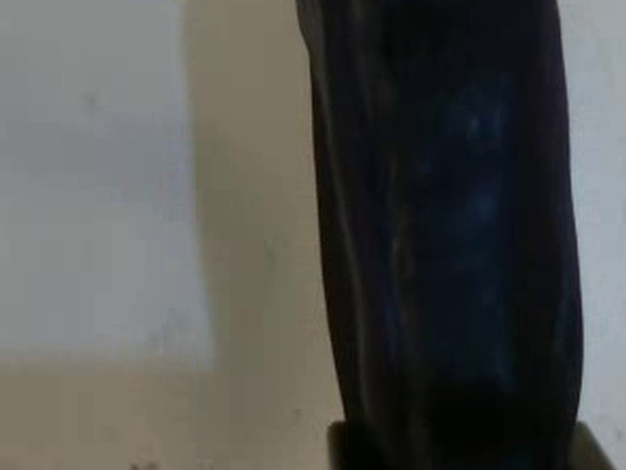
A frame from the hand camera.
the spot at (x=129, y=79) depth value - 28.6 centimetres
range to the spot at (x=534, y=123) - 16.0 centimetres
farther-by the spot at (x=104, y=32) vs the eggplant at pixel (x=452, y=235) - 12.9 centimetres
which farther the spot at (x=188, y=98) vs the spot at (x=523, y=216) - The spot at (x=188, y=98)
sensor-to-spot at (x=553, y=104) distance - 16.3 centimetres
